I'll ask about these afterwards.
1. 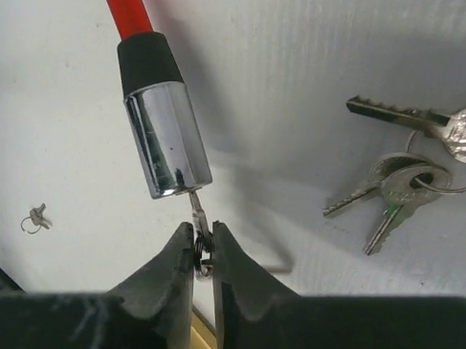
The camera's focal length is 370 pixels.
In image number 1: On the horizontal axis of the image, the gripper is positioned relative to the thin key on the left.
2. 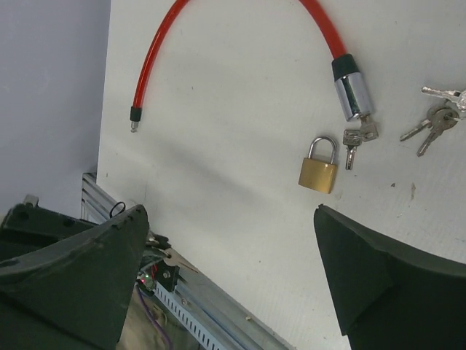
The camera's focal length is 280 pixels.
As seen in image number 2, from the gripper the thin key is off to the right.
